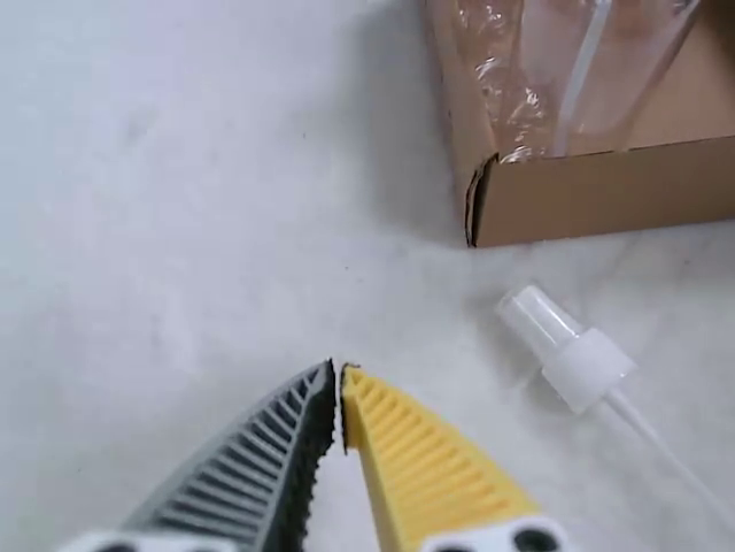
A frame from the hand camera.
If I drew a straight line from the cardboard box at [597, 191] to the point at [117, 280], how long would it be?
The segment joining the cardboard box at [597, 191] and the point at [117, 280] has a length of 174mm.

Report the depth value at the cardboard box at [597, 191].
From where the picture was taken, the cardboard box at [597, 191] is about 163mm away.

Of the two, the point at [128, 306] and the point at [146, 33], which is closest to the camera?
Depth-wise, of the point at [128, 306] and the point at [146, 33], the nearer is the point at [128, 306].

please estimate depth for the point at [407, 337]
The camera depth at the point at [407, 337] is 180mm.

Find the depth of the point at [672, 102].
The range from the camera to the point at [672, 102] is 215mm.

Depth of the point at [117, 280] from the viewer?
From the viewpoint of this photo, the point at [117, 280] is 200mm away.

